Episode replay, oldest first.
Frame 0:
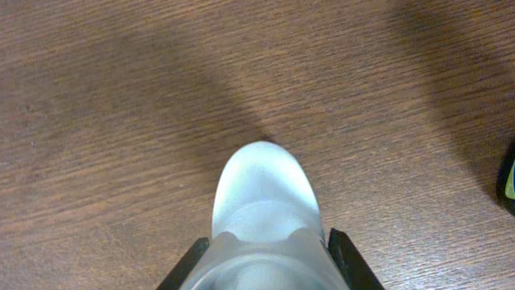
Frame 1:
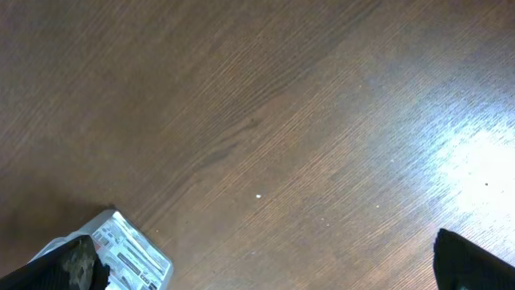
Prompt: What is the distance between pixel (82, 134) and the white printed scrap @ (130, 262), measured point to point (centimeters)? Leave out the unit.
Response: 15.3

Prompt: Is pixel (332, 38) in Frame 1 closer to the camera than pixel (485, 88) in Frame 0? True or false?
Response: False

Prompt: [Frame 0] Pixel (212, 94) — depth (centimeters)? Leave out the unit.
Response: 18.5

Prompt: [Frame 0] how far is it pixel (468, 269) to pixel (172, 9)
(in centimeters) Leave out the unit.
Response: 22.2

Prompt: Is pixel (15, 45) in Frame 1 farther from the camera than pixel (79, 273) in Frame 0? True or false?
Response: True

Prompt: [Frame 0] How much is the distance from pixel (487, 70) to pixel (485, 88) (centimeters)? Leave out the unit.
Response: 1.0

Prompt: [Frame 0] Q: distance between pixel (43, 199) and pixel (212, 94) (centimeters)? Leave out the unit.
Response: 11.6

